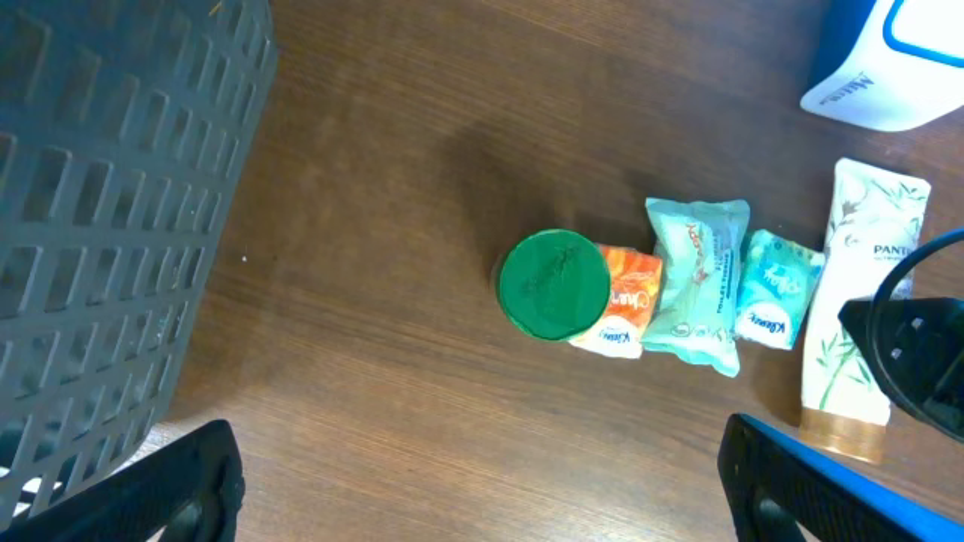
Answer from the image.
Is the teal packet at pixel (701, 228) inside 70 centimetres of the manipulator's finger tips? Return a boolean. True
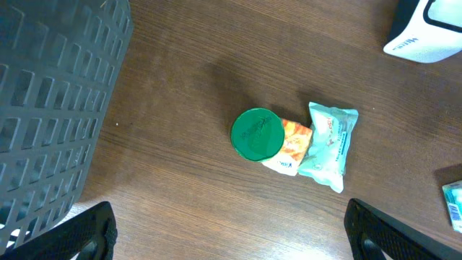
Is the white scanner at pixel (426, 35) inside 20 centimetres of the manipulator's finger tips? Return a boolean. False
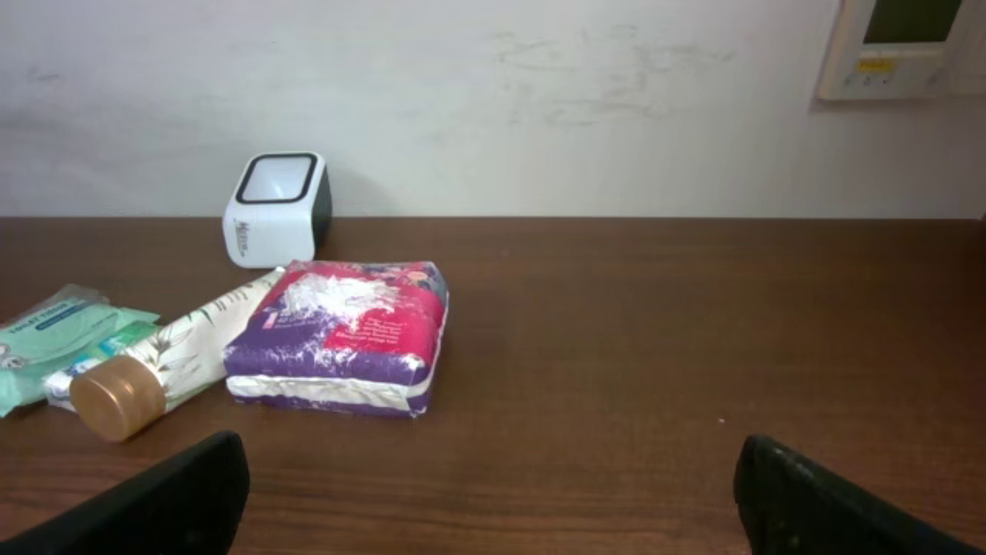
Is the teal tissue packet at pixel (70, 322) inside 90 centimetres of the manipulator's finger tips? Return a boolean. True
